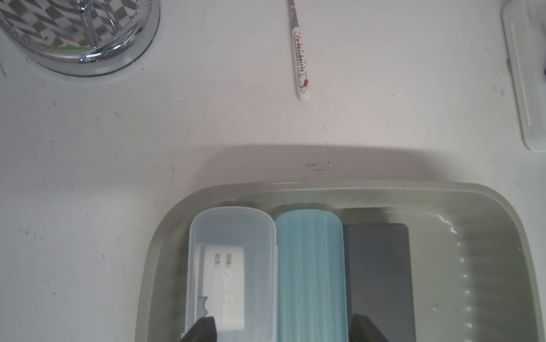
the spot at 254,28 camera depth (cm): 28.7
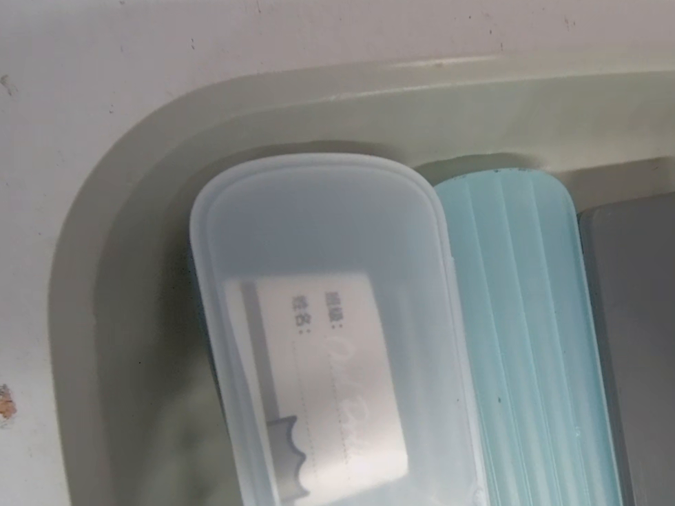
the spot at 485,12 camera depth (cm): 21.3
